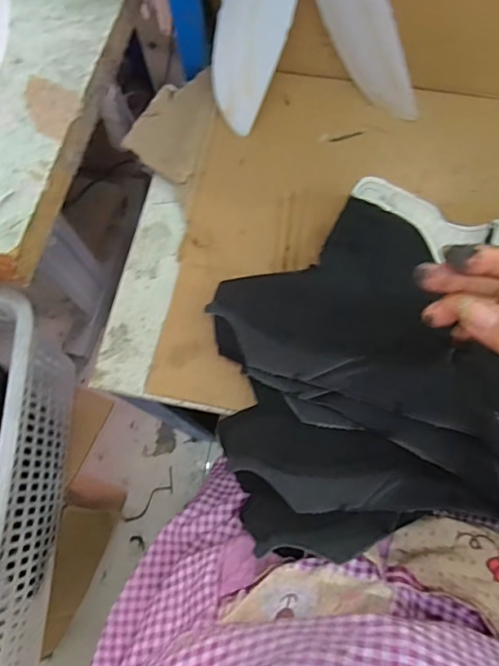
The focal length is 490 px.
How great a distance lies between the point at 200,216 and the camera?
499mm

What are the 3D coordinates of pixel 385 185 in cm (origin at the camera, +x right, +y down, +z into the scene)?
(12.6, -13.6, 43.9)

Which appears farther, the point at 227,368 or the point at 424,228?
the point at 227,368

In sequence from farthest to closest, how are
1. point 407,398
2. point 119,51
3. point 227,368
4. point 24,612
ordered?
1. point 24,612
2. point 119,51
3. point 227,368
4. point 407,398

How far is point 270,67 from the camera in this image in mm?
485

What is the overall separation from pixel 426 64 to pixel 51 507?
73.8cm

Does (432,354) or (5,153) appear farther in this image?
(5,153)

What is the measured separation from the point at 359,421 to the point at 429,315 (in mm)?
128

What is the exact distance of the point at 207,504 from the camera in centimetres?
52.0

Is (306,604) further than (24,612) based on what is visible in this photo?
No

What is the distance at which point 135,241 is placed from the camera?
503 millimetres

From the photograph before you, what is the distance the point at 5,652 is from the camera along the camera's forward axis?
58.2 centimetres

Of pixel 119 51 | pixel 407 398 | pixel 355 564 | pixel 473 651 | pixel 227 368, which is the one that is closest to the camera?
pixel 473 651

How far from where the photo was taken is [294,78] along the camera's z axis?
544 millimetres

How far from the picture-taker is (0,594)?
1.858 feet

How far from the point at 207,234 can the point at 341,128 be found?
193 millimetres

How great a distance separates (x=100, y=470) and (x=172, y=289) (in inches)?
30.36

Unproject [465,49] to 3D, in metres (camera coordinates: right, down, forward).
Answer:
(0.238, -0.313, 0.510)

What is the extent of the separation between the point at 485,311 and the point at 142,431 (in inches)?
37.73

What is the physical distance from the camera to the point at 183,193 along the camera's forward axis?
510 mm

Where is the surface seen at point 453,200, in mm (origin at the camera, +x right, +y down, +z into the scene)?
(209, -136, 485)

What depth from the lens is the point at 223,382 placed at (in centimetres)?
45.8

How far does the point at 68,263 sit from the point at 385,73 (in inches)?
27.84
